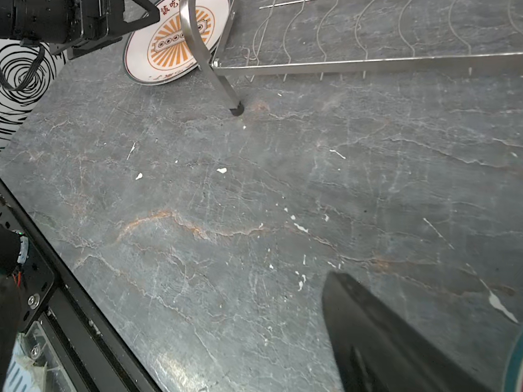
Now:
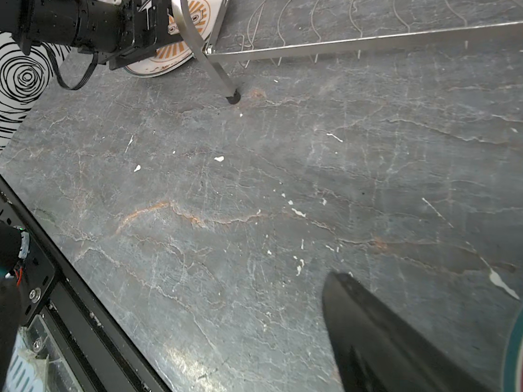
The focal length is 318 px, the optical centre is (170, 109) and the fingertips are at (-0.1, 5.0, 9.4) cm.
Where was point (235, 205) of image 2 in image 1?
[238, 217]
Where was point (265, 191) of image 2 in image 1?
[267, 205]
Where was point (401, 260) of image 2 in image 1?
[402, 279]
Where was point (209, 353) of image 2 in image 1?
[210, 366]
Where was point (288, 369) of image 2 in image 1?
[288, 384]
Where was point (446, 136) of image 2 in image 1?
[447, 158]
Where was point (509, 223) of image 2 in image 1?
[508, 247]
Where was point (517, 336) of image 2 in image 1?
[516, 361]
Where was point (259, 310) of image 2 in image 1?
[260, 324]
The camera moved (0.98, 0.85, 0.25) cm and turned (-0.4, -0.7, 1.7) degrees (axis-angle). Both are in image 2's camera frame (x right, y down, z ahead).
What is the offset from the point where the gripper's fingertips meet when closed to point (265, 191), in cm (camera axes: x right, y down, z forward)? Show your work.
In image 1: (267, 205)
Lens distortion: small
Corrected for the turn = (267, 205) rotated by (0.4, 0.7, -1.7) degrees = (274, 200)
Parallax in x = 274 - 265 = 9 px, too small to triangulate
Estimated depth ≈ 30.5 cm
Right of the camera ≈ 9.2 cm
Down from the camera ≈ 7.4 cm
Offset = (right, down, depth) - fingertips = (9.2, 7.4, 30.5) - (-0.1, 5.0, 9.4) = (9.3, 2.4, 21.1) cm
Between the fingers? no
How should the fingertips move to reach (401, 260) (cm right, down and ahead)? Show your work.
In image 1: (402, 279)
Lens distortion: small
Corrected for the turn = (402, 279) rotated by (0.4, 0.7, -1.7) degrees = (412, 271)
Parallax in x = 412 - 401 = 11 px
Pixels from centre = 412 - 170 = 242 px
Depth = (focal length * move right - pixels from centre * move ahead) / parallax = (318 * 0.98 - 242 * 0.25) / 11 = (311.64 - 60.5) / 11 = 251.14 / 11 = 22.8 cm
Right of the camera ≈ 16.6 cm
Down from the camera ≈ 10.2 cm
Offset = (right, down, depth) - fingertips = (16.6, 10.2, 22.8) - (-0.1, 5.0, 9.4) = (16.7, 5.2, 13.4) cm
Between the fingers? no
